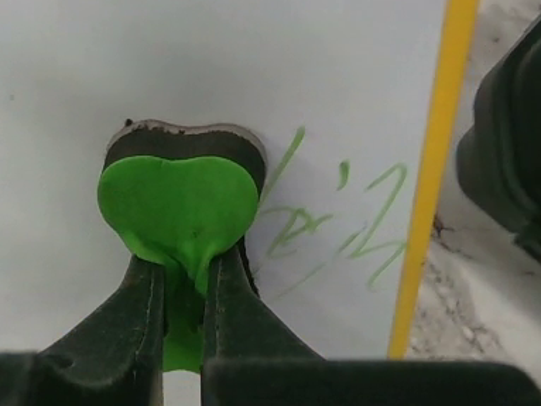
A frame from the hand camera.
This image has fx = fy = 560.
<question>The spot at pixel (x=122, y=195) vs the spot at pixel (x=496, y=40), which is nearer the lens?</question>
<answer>The spot at pixel (x=122, y=195).</answer>
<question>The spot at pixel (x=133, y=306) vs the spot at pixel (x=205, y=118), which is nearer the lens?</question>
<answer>The spot at pixel (x=133, y=306).</answer>
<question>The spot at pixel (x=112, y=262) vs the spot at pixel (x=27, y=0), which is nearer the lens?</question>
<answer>The spot at pixel (x=27, y=0).</answer>
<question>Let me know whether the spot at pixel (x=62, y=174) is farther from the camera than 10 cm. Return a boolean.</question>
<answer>True</answer>
